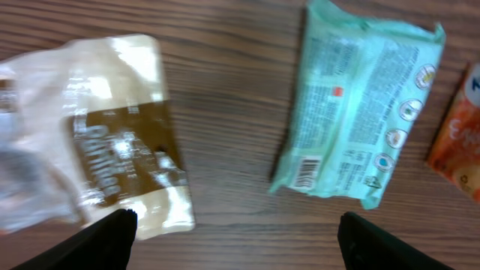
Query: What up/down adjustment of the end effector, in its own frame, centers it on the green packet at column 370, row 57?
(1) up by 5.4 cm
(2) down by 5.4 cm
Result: (1) up by 5.4 cm
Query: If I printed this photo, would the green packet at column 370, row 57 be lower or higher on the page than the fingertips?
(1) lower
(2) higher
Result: (2) higher
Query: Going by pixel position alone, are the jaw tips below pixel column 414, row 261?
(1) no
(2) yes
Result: (1) no
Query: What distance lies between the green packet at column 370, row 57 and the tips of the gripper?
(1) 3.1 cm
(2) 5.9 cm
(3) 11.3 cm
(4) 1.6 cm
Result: (3) 11.3 cm
